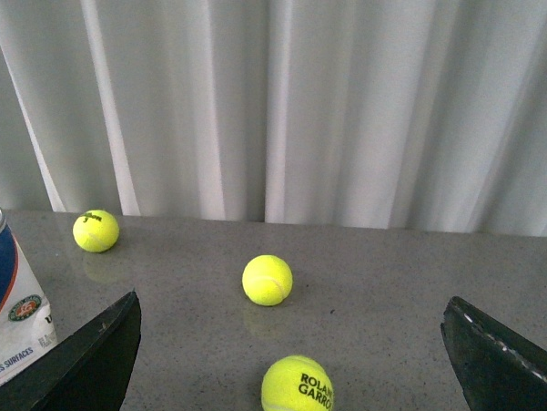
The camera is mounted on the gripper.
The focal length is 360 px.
Prompt: Relative to where the hand is now, is the yellow tennis ball @ 297,387 left or right?
[A] left [B] right
Response: [B] right

Prompt: What forward distance along the approach axis separates the fingertips from the yellow tennis ball @ 297,387?
[A] 27.8 cm [B] 12.7 cm [C] 61.1 cm
Response: [B] 12.7 cm

